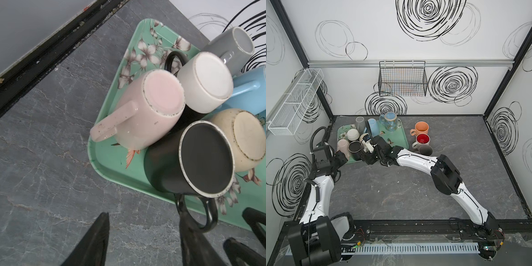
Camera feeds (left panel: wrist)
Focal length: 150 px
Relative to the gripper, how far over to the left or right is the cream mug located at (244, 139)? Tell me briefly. 13.5 cm to the right, more or less.
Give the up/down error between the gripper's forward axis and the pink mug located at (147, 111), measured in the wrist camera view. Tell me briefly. Nudge it 3.6 cm up.
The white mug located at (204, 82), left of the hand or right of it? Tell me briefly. Hmm, right.
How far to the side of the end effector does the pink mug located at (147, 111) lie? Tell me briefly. Around 0.5 cm to the right.
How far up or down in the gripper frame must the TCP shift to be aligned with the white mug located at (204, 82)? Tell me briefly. Jog 5.3 cm up.
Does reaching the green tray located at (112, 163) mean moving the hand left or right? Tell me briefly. Confirmed: left.
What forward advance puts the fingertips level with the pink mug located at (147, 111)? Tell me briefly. 8.3 cm along the approach axis.
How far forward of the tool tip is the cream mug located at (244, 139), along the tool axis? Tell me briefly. Around 11.4 cm to go.
